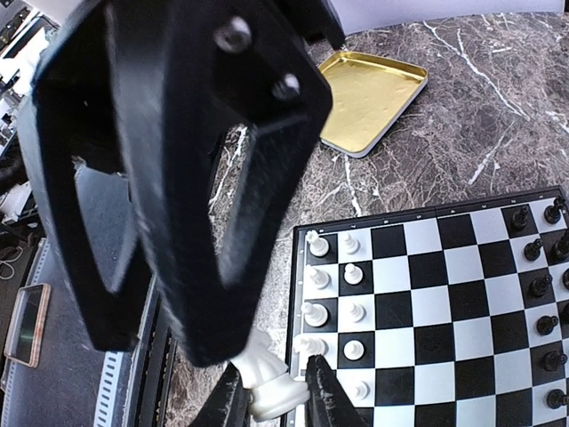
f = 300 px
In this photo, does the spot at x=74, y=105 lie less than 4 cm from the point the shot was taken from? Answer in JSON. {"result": false}
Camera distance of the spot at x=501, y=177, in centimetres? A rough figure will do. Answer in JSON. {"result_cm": 25}
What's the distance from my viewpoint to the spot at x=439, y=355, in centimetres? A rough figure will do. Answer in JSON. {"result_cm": 19}
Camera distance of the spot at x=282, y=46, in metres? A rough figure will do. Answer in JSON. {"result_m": 0.06}
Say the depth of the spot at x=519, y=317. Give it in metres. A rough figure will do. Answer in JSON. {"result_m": 0.18}
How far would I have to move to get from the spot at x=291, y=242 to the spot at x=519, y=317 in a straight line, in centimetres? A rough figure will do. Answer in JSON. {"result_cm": 23}
